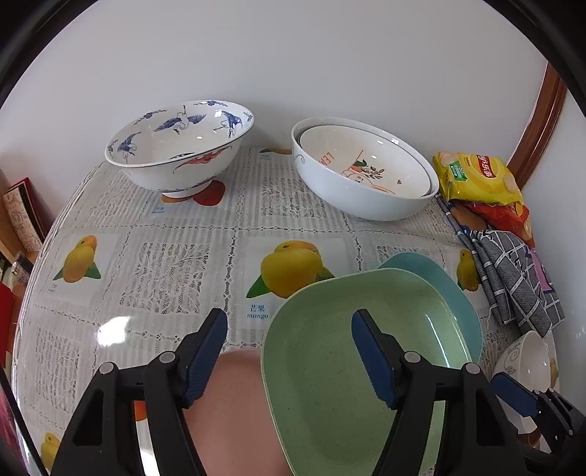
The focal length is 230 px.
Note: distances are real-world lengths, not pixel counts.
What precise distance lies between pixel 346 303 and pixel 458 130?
0.464m

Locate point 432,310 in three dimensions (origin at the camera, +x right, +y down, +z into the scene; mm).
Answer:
(108, 42, 142)

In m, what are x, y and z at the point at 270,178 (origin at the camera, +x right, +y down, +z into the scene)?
(-0.025, -0.102, 0.288)

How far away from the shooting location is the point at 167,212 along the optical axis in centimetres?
23.1

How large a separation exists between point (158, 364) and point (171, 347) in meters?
0.102

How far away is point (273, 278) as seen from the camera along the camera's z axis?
19.5 cm

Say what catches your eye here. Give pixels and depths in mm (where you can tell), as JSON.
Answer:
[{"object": "pink plate", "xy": [234, 413], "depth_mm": 124}, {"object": "white bowl", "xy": [527, 359]}, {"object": "green plate", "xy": [351, 351]}, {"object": "teal plate", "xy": [450, 293], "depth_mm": 189}, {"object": "checked grey cloth", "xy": [513, 278]}, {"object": "fruit-print tablecloth", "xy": [154, 264], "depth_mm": 190}]

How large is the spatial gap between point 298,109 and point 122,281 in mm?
333

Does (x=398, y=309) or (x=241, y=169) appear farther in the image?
(x=241, y=169)

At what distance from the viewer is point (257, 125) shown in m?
0.315

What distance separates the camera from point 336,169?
0.298 m

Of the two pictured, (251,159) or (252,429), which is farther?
(251,159)

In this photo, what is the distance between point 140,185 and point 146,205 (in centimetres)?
4.9

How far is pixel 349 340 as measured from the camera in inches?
5.37

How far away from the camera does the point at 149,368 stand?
6.3cm

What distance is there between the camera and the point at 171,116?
0.819 ft

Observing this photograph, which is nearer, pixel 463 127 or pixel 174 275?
pixel 174 275

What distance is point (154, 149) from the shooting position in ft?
0.819
